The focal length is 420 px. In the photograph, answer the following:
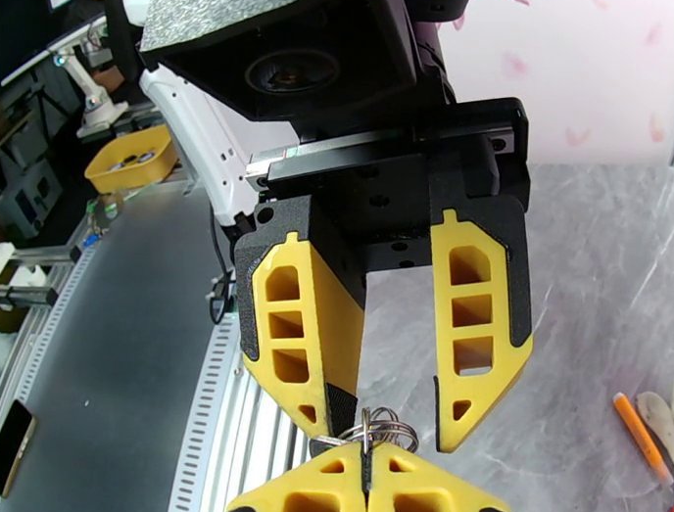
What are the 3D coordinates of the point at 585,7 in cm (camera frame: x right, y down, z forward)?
(40.5, -41.8, 49.0)

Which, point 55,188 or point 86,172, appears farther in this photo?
point 55,188

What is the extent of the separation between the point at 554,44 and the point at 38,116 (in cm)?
333.4

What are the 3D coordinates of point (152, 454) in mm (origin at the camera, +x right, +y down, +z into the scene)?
(-220, 231, 403)

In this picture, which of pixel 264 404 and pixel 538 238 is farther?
pixel 538 238

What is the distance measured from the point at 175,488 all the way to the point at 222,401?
0.403 feet

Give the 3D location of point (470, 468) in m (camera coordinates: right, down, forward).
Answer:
(0.128, 0.210, 0.351)

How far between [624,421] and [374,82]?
0.448m

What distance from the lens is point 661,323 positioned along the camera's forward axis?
401 millimetres

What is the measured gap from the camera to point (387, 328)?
48.6 centimetres

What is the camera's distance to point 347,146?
0.439 ft

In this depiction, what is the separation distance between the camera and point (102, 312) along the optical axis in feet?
1.885

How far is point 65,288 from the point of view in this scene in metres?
0.632

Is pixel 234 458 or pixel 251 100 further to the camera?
pixel 234 458

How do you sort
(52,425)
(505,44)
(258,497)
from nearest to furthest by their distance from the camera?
(258,497), (52,425), (505,44)

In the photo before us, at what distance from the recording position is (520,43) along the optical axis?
56.4 cm

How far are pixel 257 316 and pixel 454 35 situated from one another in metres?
0.624

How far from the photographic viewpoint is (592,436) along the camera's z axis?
337 mm

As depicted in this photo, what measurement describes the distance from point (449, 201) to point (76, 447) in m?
0.552

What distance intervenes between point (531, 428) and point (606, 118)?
59.8cm

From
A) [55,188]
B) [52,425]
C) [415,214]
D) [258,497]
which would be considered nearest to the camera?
[258,497]

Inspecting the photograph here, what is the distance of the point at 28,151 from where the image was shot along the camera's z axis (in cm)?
225.7

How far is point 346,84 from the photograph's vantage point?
0.248ft
